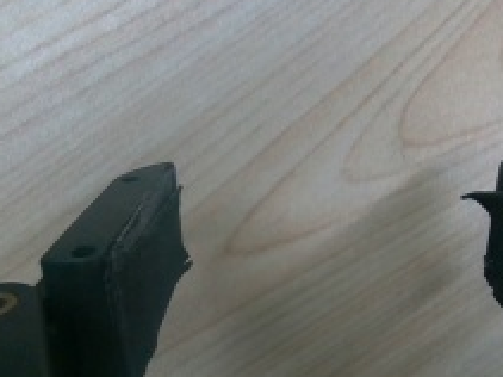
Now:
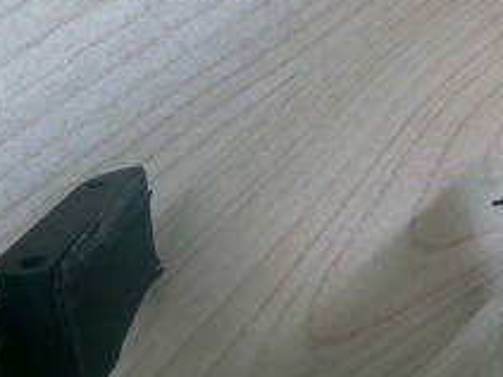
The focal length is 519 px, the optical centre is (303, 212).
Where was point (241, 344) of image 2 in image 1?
[337, 137]
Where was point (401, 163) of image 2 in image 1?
out of view
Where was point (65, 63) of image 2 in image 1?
out of view
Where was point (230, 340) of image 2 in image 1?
[327, 131]
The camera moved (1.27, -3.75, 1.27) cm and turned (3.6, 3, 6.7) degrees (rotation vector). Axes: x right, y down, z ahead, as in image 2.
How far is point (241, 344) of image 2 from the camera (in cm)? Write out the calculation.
Same point in image 1: (337, 137)
Lens distortion: small
With the camera's turn undone = (337, 137) rotated by (-3.6, -3, -6.7) degrees = (303, 168)
Parallax in y = 168 - 344 = -176 px
Pixels from centre = 168 - 212 = -44 px
Depth = (focal length * move down - pixels from centre * move ahead) / parallax = (519 * (-3.75) - (-44) * 1.27) / (-176) = (-1946.25 - (-55.88)) / (-176) = -1890.37 / (-176) = 10.7 cm
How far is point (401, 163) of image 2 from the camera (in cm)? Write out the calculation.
Same point in image 1: out of view, so can't triangulate
Estimated depth: about 11.3 cm
